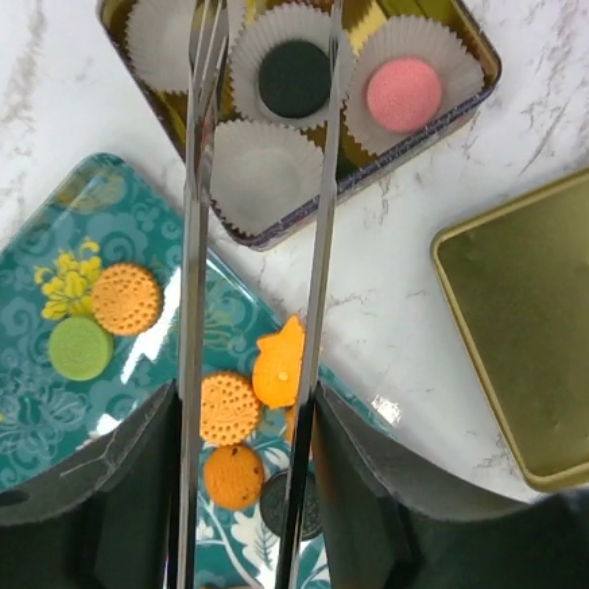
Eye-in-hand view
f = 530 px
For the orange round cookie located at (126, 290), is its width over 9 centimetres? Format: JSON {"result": false}
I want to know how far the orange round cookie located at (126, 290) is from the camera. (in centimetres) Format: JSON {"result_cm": 34.9}
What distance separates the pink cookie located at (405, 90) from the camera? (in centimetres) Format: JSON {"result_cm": 31.3}
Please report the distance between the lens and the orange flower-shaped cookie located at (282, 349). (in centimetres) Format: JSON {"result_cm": 32.3}
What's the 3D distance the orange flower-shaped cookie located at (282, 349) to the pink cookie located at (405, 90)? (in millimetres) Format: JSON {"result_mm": 172}
